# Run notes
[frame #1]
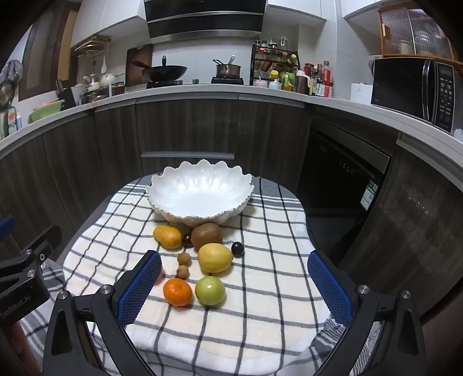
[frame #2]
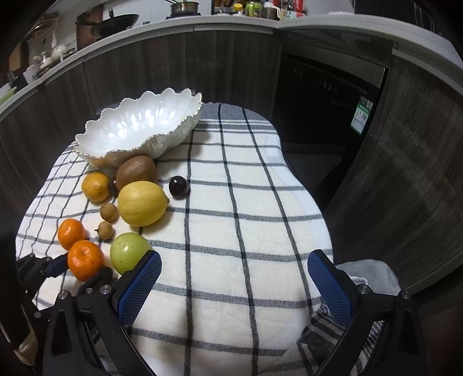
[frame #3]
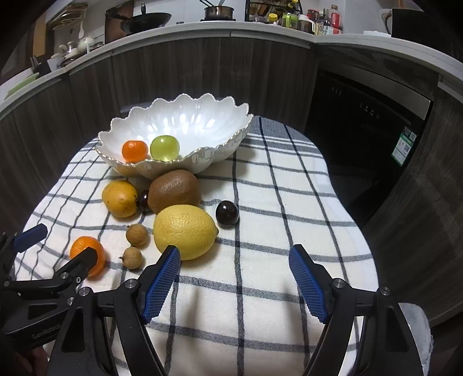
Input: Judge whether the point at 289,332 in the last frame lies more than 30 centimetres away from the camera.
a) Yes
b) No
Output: b) No
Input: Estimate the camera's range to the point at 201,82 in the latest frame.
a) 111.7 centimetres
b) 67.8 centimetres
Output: b) 67.8 centimetres
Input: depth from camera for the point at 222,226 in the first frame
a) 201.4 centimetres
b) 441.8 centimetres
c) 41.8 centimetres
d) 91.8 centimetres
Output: c) 41.8 centimetres
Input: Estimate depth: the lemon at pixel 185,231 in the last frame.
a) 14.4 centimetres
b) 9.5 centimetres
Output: a) 14.4 centimetres
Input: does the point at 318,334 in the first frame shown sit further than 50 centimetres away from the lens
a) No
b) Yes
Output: a) No
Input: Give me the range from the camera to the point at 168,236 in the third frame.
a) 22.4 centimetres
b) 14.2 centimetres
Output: b) 14.2 centimetres
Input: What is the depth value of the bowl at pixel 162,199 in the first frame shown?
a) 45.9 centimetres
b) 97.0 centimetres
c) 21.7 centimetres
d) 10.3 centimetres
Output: a) 45.9 centimetres
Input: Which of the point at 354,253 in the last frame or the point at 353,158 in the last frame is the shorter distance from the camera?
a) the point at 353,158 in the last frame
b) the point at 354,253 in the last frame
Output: b) the point at 354,253 in the last frame
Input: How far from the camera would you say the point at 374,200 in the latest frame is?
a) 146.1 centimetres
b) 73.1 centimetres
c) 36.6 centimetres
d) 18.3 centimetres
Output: c) 36.6 centimetres
